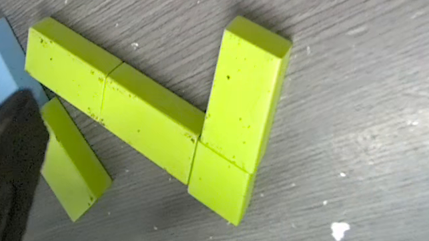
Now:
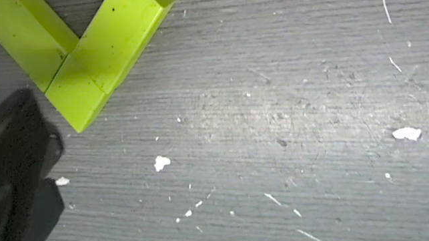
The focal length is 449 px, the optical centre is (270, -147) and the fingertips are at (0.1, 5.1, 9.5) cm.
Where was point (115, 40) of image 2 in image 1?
[240, 111]
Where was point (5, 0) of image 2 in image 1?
[117, 96]
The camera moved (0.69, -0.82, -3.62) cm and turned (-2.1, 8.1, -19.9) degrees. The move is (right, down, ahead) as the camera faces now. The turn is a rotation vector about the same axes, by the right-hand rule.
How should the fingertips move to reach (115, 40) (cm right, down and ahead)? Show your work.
In image 1: (240, 111)
Lens distortion: small, but non-square pixels can throw off triangulation
Depth by eye ≈ 24.1 cm
Right of the camera ≈ -8.4 cm
Down from the camera ≈ 9.4 cm
From the fingertips = (right, down, depth) − fingertips = (-8.4, 9.4, 24.1) − (0.1, 5.1, 9.5) = (-8.5, 4.3, 14.6) cm
Between the fingers? no
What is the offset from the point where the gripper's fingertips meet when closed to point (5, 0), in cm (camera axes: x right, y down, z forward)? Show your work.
In image 1: (117, 96)
Lens distortion: small, but non-square pixels can throw off triangulation
Depth by eye ≈ 26.9 cm
Right of the camera ≈ -15.9 cm
Down from the camera ≈ 8.2 cm
From the fingertips = (right, down, depth) − fingertips = (-15.9, 8.2, 26.9) − (0.1, 5.1, 9.5) = (-16.0, 3.1, 17.4) cm
Between the fingers? no
